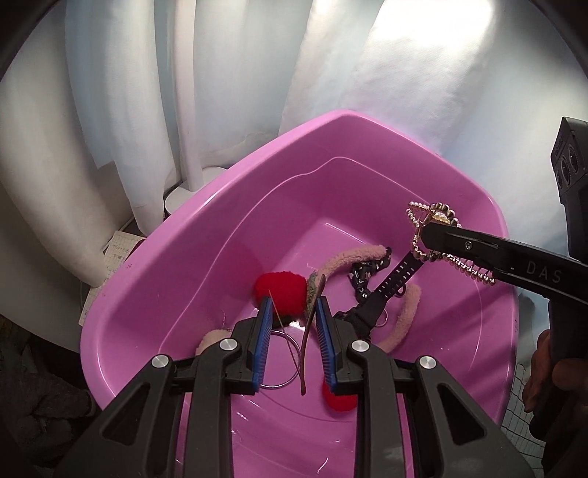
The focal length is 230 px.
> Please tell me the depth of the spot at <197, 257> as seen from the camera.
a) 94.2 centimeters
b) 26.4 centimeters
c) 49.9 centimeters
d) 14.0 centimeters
d
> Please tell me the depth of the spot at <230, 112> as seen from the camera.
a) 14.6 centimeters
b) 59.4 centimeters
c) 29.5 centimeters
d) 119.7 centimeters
c
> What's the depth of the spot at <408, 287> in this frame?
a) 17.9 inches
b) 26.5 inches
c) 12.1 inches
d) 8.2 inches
c
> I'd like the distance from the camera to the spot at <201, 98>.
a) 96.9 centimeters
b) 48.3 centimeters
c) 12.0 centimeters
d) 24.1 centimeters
d
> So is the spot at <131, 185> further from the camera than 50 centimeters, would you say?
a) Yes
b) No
b
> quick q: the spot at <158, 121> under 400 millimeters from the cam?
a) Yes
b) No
a
